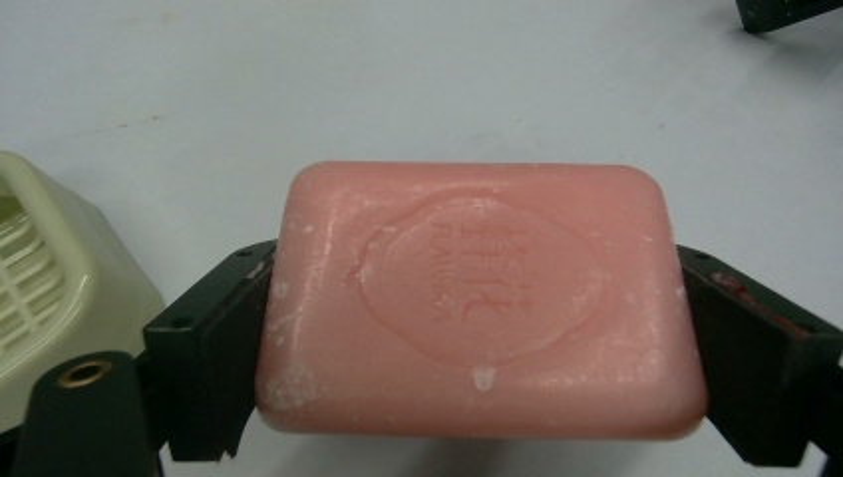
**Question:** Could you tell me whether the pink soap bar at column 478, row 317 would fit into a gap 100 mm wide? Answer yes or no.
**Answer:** yes

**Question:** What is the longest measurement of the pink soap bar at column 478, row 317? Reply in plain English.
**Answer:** About 72 mm.

